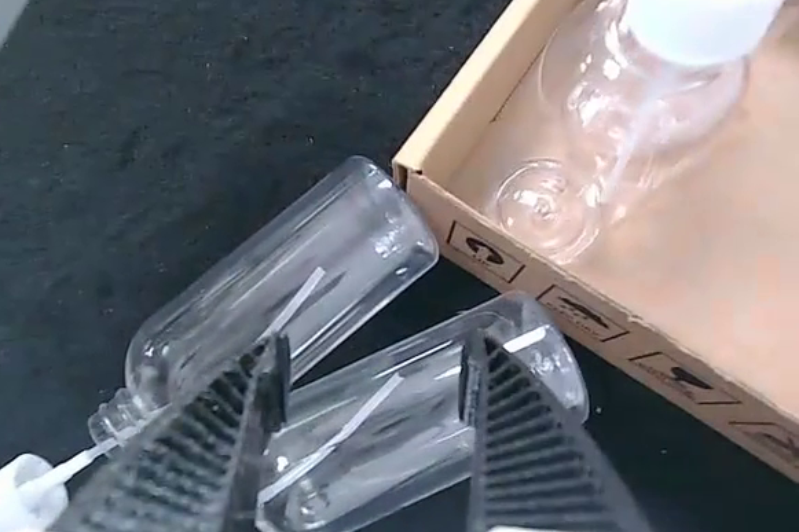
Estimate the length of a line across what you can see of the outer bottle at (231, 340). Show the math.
Real size ≈ 12.0 cm
Opposite edges: (117, 433), (409, 199)
Apparent size = √((409 − 117)² + (433 − 199)²) = 374 px
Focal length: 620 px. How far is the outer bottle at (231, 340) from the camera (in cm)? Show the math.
Distance = focal length × real size / apparent size = 620 × 12.0 / 374 = 19.9 cm
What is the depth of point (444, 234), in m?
0.209
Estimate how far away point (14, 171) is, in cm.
23.9
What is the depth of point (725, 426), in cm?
19.4
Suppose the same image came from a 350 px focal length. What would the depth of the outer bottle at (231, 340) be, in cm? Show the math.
Distance = focal length × real size / apparent size = 350 × 12.0 / 374 = 11.2 cm
